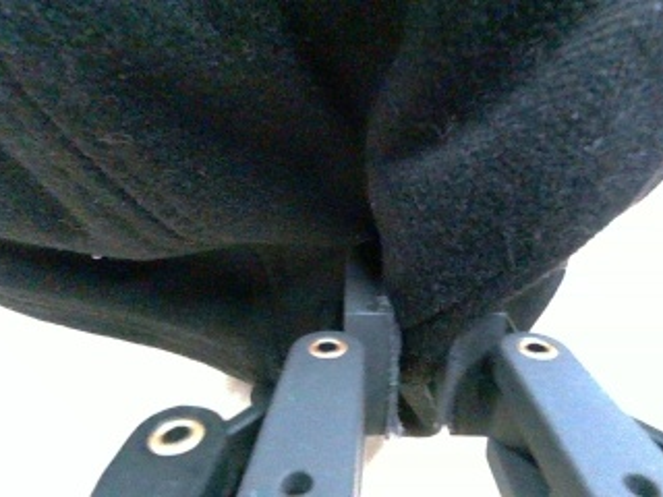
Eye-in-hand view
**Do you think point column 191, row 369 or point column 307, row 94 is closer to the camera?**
point column 307, row 94

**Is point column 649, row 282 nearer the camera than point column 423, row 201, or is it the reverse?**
point column 423, row 201

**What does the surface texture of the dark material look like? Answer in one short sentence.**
It looks soft and fuzzy, like felt or wool.

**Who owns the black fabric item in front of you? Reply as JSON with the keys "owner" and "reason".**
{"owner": null, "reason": "The photo doesn't show who it belongs to, so I can't tell."}

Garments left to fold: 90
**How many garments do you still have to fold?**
90 garments.

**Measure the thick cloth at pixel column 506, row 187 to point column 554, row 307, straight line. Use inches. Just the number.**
11.2

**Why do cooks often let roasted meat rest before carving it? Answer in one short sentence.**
Resting helps the meat keep more of its juices when it is cut.

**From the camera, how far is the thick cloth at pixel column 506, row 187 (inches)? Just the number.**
2.5

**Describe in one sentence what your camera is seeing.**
A close view of a gripper's grey fingers at a draped piece of black fabric, with a bright, pale background behind it.

